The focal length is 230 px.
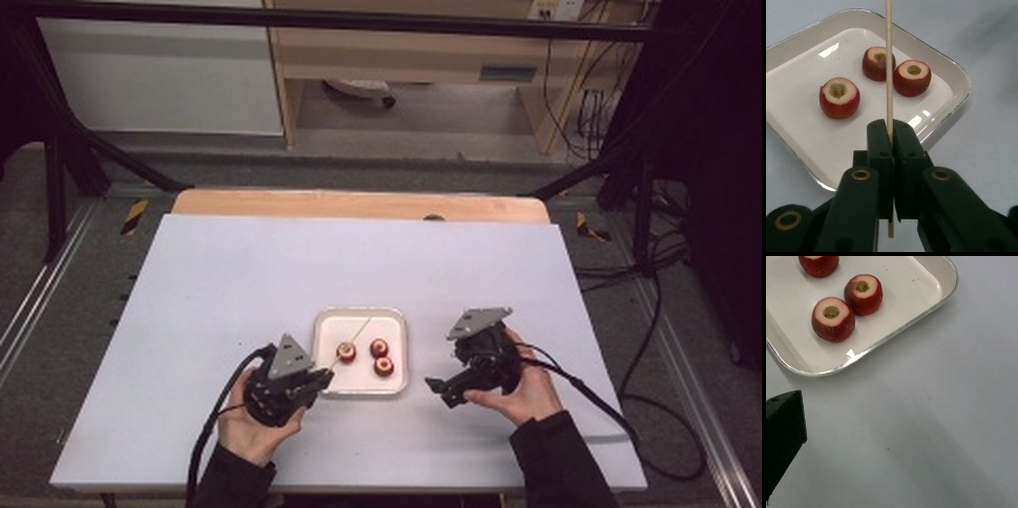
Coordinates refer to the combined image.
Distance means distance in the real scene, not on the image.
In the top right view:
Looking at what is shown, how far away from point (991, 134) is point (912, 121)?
0.064 meters

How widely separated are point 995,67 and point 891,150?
7.69 inches

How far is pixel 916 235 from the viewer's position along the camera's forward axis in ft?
0.465

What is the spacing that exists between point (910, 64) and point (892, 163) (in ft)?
0.428

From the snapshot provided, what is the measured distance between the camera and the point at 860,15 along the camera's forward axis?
0.232 m

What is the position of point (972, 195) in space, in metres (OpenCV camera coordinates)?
(0.021, 0.019, 0.063)

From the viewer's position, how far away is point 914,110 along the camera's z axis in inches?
7.54

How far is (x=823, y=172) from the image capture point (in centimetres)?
15.2

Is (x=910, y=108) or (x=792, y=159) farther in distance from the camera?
(x=910, y=108)

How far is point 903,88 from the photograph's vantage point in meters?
0.187

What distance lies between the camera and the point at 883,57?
0.649 ft

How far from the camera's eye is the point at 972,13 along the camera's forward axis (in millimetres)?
284

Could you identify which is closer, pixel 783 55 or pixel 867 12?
pixel 783 55

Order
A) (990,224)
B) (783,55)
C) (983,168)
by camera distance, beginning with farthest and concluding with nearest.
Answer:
(783,55), (983,168), (990,224)

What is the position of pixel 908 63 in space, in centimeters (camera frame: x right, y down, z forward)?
(1.3, -5.2, 19.2)

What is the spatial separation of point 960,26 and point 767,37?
210mm

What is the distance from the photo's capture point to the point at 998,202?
6.42 inches
